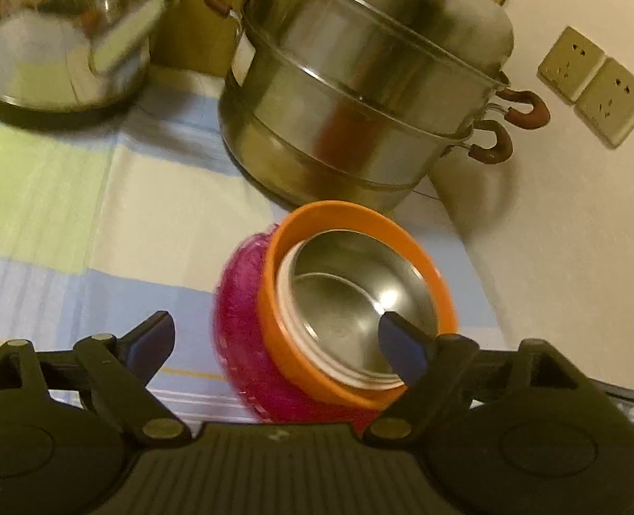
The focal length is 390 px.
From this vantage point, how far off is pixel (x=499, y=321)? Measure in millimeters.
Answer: It's 469 millimeters away.
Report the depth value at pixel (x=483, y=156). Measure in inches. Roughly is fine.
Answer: Roughly 15 inches.
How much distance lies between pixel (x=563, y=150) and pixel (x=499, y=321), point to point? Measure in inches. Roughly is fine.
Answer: I'd say 9 inches.
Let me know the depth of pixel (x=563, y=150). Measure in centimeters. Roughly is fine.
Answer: Estimated at 40 centimeters.
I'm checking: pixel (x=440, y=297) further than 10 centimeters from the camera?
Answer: yes
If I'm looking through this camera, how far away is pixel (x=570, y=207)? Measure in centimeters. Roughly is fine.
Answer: I'd estimate 39 centimeters.
